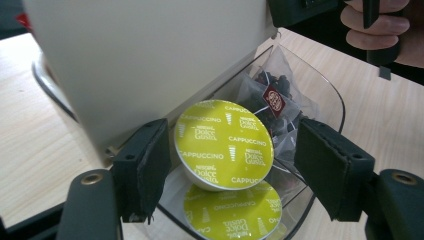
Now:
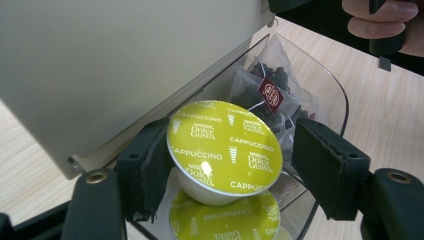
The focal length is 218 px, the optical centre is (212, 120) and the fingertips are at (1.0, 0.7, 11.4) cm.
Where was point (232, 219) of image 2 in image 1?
[239, 209]
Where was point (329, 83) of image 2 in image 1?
[329, 91]
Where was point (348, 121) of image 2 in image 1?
[346, 127]
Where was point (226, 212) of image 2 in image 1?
[234, 203]
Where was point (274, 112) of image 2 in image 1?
[277, 116]
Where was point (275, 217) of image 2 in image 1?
[277, 208]
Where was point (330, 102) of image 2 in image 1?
[330, 109]
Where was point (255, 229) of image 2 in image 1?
[260, 218]
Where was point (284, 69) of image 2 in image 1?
[286, 77]
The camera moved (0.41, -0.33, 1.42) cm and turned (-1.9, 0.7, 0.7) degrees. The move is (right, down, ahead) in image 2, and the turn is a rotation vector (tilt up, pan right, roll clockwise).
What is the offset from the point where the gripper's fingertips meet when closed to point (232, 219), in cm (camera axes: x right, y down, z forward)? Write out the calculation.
Same point in image 1: (239, 209)
Lens distortion: small
With the camera's turn undone = (239, 209) rotated by (1.9, -0.7, -0.7) degrees = (237, 200)
Parallax in y = 200 - 219 = -19 px
Pixels from centre = 200 - 120 = 80 px
Depth = (focal length * move down - pixels from centre * move ahead) / parallax = (218 * (-0.33) - 80 * 1.42) / (-19) = (-71.94 - 113.6) / (-19) = -185.54 / (-19) = 9.8 cm
Right of the camera = (x - centre x) * depth / focal length = (232 - 212) * 9.8 / 218 = 0.9 cm
Down from the camera = (y - centre y) * depth / focal length = (219 - 120) * 9.8 / 218 = 4.5 cm
From the fingertips = (right, down, depth) - fingertips = (0.9, 4.5, 9.8) - (1.0, 0.7, 11.4) = (-0.1, 3.8, -1.6) cm
Between the fingers? no
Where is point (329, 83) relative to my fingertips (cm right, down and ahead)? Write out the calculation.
Same point in image 1: (329, 91)
Lens distortion: small
With the camera's turn undone = (329, 91) rotated by (1.9, -0.7, -0.7) degrees = (326, 82)
Parallax in x = 326 - 329 = -3 px, too small to triangulate
Depth by eye: about 15.4 cm
Right of the camera = (x - centre x) * depth / focal length = (329 - 212) * 15.4 / 218 = 8.3 cm
Down from the camera = (y - centre y) * depth / focal length = (83 - 120) * 15.4 / 218 = -2.6 cm
From the fingertips = (right, down, depth) - fingertips = (8.3, -2.6, 15.4) - (1.0, 0.7, 11.4) = (7.3, -3.3, 4.0) cm
Between the fingers? no
